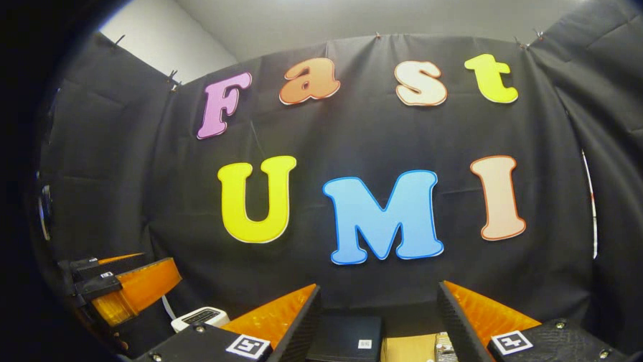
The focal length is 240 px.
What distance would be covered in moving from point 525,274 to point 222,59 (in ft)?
8.922

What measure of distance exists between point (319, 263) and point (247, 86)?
83.4 cm

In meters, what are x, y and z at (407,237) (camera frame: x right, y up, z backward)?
(0.245, -0.186, -0.609)

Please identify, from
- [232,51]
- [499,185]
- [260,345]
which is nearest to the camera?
[260,345]

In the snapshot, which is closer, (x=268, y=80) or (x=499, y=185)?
(x=499, y=185)

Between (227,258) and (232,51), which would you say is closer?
(227,258)

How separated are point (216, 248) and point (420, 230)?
70.9cm

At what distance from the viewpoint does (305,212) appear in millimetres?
701

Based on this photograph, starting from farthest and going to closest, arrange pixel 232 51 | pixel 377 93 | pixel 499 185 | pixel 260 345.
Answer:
1. pixel 232 51
2. pixel 377 93
3. pixel 499 185
4. pixel 260 345

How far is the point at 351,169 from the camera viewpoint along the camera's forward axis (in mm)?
690

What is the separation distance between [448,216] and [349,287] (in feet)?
1.289

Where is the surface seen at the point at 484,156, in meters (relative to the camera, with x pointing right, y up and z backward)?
(0.505, 0.095, -0.589)

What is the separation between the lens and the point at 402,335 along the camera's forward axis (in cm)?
56.6

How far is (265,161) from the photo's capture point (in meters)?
0.764

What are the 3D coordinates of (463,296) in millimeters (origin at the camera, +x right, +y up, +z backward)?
(83, -82, -104)

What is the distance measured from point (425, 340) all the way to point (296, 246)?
1.844 ft

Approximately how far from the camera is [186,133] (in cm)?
89.5

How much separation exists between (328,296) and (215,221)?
0.492 metres

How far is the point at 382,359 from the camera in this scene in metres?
0.357

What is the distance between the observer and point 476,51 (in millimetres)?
691

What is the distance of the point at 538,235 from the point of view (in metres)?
0.477

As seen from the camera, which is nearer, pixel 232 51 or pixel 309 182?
pixel 309 182

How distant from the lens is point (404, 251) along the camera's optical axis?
604mm
